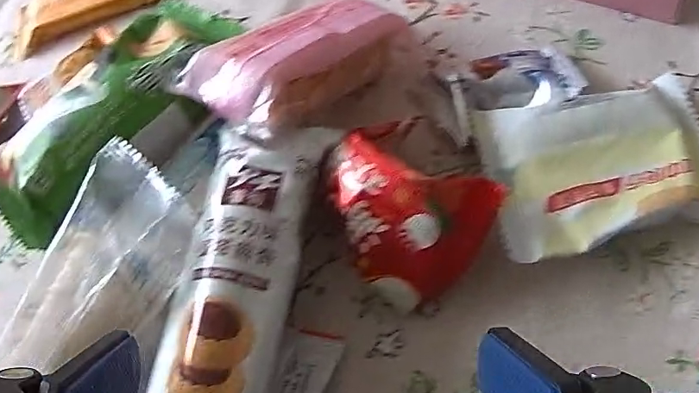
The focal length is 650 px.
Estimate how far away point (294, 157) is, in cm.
20.4
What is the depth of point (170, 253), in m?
0.198
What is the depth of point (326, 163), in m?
0.208
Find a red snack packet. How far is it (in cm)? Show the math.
Location: (418, 229)
Edge pixels: (328, 176), (472, 260)
Size in pixels = sqrt((472 - 328)**2 + (260 - 176)**2) = 167 px
True size ~ 5.2 cm
Depth = focal length * true size / size in pixels = 650 * 5.2 / 167 = 20.2 cm
